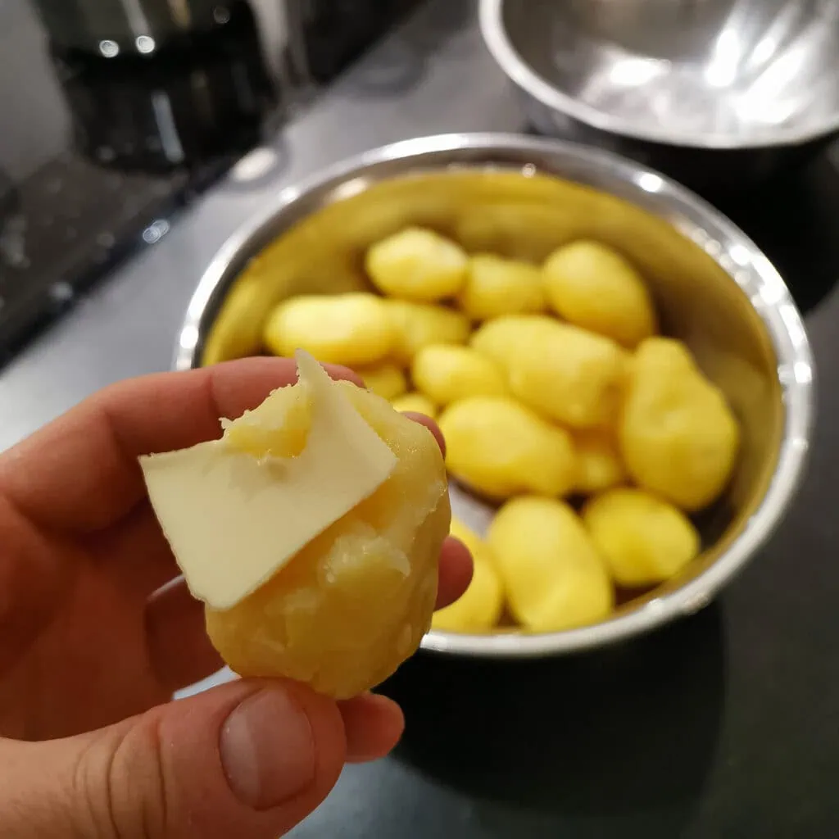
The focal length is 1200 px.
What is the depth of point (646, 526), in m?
0.359
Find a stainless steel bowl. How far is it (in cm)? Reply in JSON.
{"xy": [532, 224], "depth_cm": 43.1}
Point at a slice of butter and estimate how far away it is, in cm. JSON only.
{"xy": [263, 494], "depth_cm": 24.4}
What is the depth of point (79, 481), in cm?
31.7
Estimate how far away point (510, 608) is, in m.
0.359
